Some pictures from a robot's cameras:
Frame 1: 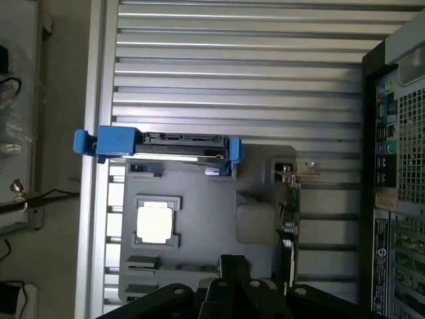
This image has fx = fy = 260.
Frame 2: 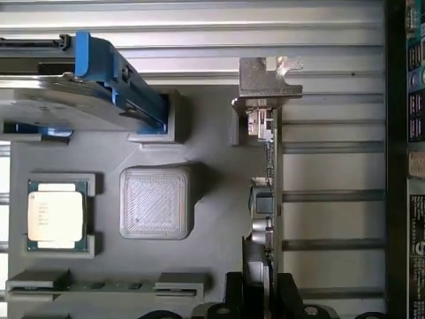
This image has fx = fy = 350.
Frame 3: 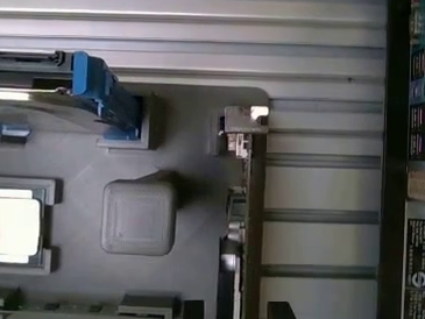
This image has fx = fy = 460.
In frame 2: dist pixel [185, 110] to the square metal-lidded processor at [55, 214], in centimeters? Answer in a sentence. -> In the real scene, pixel [185, 110] and the square metal-lidded processor at [55, 214] are separated by 12.7 cm, point to point.
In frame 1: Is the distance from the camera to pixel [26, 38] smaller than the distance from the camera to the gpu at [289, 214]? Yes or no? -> no
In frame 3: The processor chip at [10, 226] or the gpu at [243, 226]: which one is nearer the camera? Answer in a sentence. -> Between the gpu at [243, 226] and the processor chip at [10, 226], the nearer to the camera turns out to be the gpu.
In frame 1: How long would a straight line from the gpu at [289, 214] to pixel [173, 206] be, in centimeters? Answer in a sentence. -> The vector from the gpu at [289, 214] to pixel [173, 206] has a length of 14.0 cm.
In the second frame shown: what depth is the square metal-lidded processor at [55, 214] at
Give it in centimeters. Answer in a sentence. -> The square metal-lidded processor at [55, 214] has a depth from the camera of 27.1 cm.
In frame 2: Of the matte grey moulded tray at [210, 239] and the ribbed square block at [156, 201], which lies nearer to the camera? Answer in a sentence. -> Looking at the matte grey moulded tray at [210, 239] and the ribbed square block at [156, 201], the camera sits closer to the ribbed square block.
